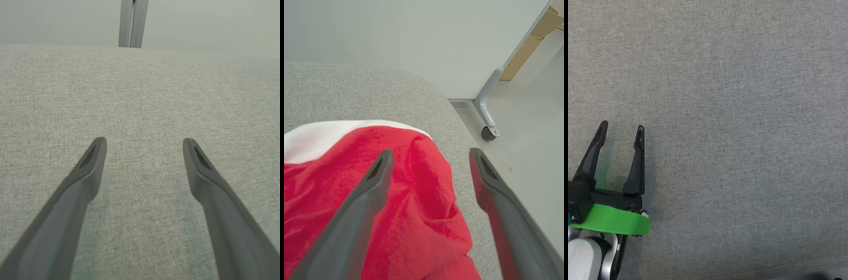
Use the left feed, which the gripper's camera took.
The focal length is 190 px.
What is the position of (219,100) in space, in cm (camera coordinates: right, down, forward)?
(8.7, -4.3, 20.6)

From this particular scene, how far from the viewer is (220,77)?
0.25 metres

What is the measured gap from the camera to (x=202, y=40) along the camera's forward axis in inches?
25.14

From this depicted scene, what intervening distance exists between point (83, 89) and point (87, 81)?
16 mm

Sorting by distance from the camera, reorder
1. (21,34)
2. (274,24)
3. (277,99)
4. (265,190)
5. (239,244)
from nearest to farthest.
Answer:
(239,244)
(265,190)
(277,99)
(21,34)
(274,24)

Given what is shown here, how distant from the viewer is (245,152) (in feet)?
0.51

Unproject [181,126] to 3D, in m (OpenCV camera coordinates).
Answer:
(0.037, -0.012, 0.167)

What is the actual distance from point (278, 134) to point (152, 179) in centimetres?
14.1

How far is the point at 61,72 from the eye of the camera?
20.3cm

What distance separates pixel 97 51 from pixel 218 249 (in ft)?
0.90

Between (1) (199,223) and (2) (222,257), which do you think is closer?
(2) (222,257)

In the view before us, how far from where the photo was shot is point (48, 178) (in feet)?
0.38

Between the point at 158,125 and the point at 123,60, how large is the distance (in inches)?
5.37

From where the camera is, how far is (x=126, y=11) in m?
0.52

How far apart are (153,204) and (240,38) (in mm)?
775

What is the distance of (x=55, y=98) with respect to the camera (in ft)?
0.55

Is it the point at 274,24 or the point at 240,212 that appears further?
the point at 274,24

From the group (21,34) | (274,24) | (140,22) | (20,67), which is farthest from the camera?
(274,24)

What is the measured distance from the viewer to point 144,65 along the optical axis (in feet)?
0.81

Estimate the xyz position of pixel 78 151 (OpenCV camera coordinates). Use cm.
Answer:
(-4.3, 0.8, 13.2)

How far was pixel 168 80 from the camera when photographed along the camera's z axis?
224 mm

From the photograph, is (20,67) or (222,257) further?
(20,67)
